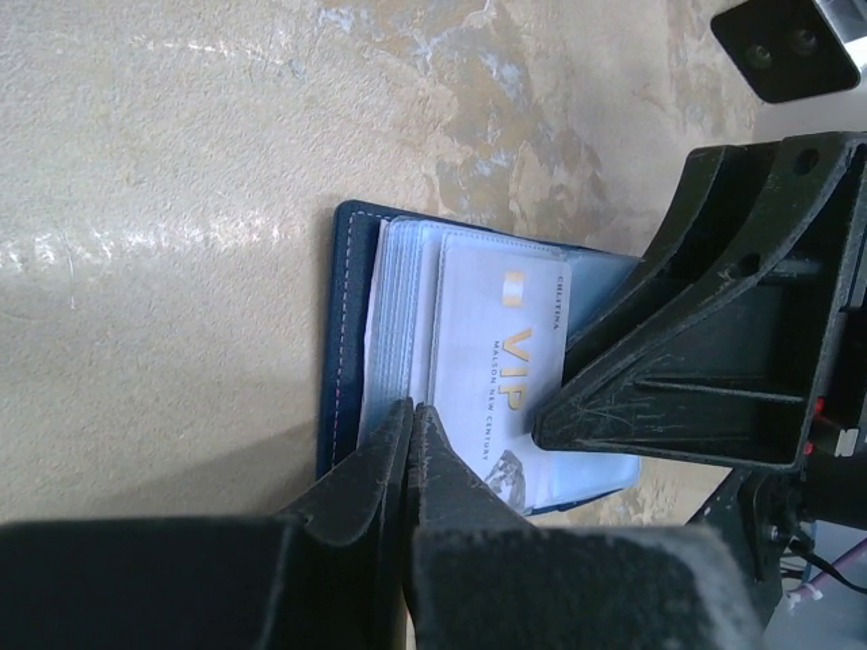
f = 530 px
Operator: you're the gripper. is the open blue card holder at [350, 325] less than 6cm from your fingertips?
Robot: Yes
